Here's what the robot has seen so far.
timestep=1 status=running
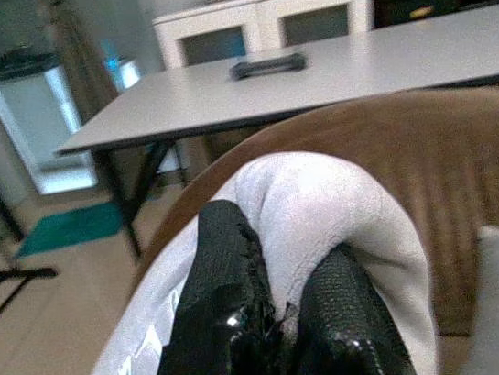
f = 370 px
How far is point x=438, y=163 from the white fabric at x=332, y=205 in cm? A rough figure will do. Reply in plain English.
Roughly 55cm.
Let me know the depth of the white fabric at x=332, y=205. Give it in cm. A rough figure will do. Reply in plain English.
It's roughly 7cm from the lens.
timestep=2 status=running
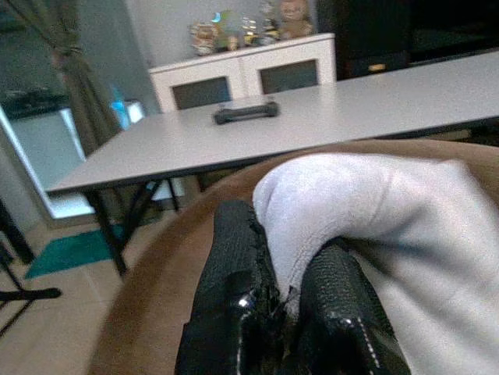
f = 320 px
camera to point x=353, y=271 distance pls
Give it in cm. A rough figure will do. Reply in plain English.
6cm from the camera.
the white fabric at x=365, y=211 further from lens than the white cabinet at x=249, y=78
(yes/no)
No.
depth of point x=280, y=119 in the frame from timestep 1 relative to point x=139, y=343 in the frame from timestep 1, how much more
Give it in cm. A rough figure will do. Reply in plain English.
Point x=280, y=119 in the frame from timestep 1 sits 60cm further back.
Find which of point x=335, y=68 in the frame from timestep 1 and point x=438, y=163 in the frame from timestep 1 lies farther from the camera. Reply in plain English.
Point x=335, y=68 in the frame from timestep 1, by depth.
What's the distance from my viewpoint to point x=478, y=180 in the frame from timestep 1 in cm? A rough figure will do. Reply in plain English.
54cm, roughly.
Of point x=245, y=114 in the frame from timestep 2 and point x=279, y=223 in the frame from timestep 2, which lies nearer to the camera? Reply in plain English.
Point x=279, y=223 in the frame from timestep 2 sits closer.
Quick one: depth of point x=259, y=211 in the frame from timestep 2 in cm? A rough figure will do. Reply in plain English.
Around 8cm.
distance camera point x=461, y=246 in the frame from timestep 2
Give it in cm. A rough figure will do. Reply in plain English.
Point x=461, y=246 in the frame from timestep 2 sits about 8cm away.
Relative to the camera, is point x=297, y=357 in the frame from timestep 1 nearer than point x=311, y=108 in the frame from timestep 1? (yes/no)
Yes.
